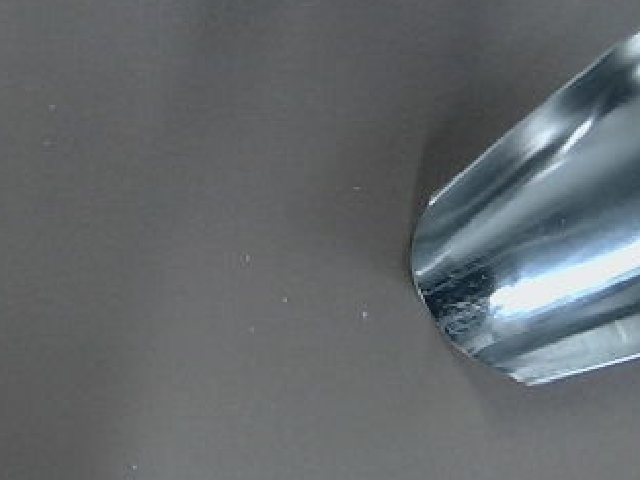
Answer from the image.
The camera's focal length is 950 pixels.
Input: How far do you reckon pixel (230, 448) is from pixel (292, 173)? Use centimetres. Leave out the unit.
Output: 9.5
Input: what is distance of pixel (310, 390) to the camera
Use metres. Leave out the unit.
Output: 0.319
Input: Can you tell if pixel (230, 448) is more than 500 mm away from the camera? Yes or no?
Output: no
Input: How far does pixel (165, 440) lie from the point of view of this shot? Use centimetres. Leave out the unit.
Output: 31.3
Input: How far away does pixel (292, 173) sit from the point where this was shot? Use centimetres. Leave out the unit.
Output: 32.1
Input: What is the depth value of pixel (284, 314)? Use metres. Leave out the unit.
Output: 0.319
